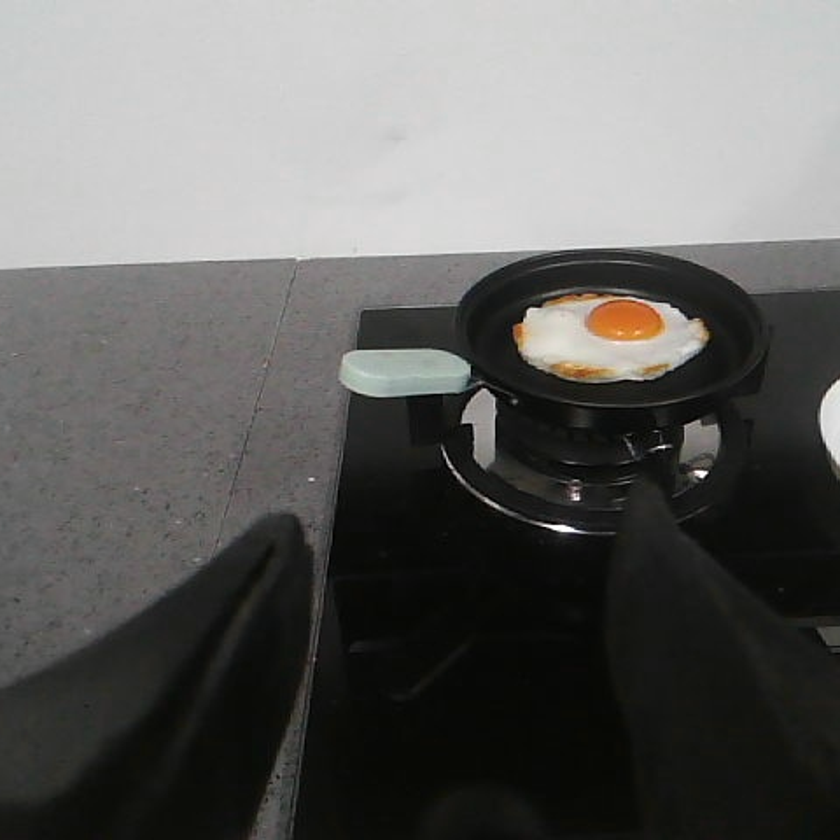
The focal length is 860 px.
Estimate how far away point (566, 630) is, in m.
0.398
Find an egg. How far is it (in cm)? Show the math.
Pixel: (578, 336)
Edges: (515, 338), (709, 338)
Size in pixels = 709 - 515 = 194 px
Actual size: about 10.6 cm
Depth = focal length * actual size / size in pixels = 860 * 10.6 / 194 = 47.0 cm
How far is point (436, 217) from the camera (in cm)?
72.9
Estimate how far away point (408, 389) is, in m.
0.384
